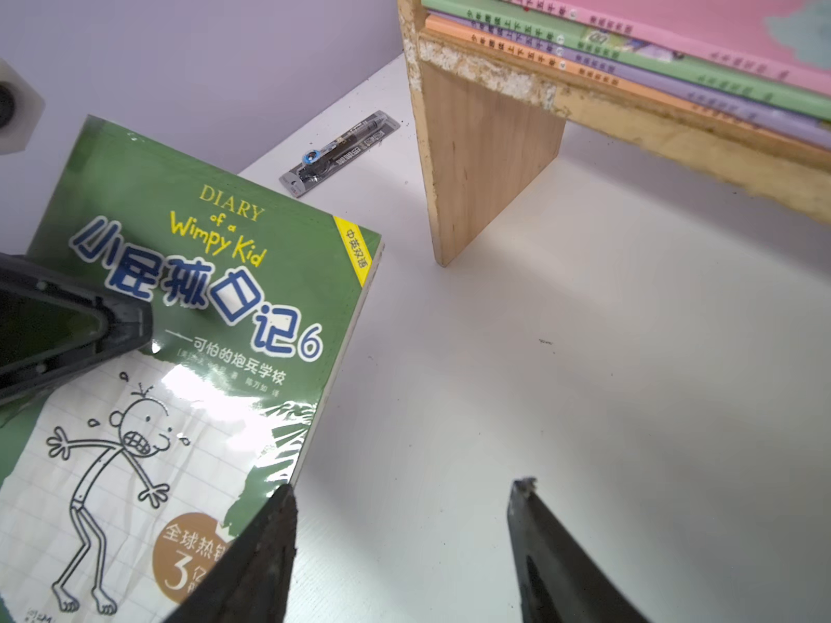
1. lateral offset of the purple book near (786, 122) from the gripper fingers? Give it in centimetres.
right: 11.8
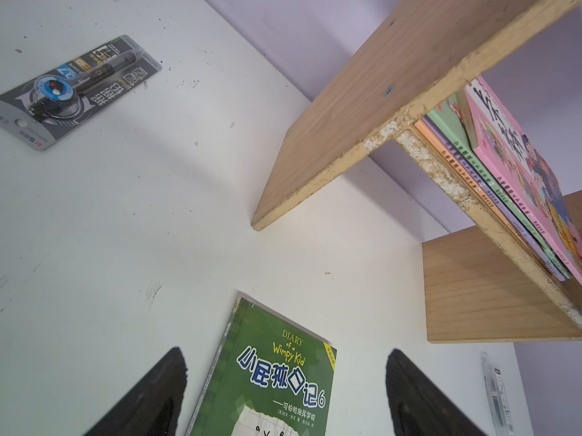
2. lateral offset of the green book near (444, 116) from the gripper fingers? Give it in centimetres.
right: 11.1
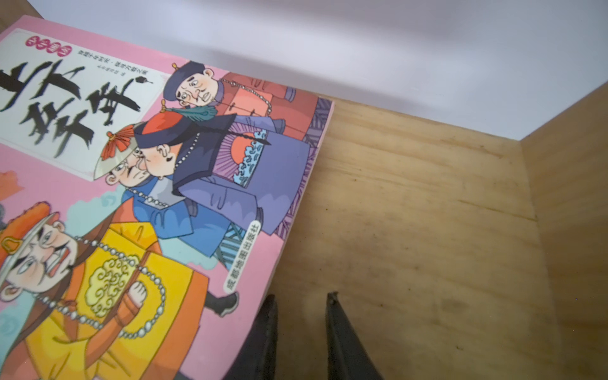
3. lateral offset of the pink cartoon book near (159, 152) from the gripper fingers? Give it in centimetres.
left: 7.3
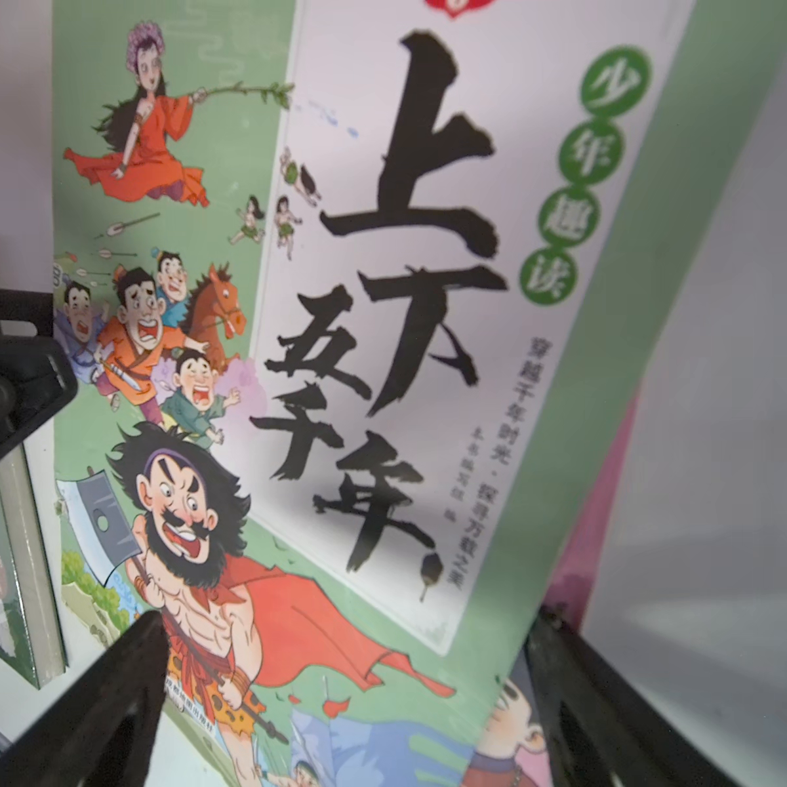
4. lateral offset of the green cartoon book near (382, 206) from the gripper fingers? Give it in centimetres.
right: 0.7
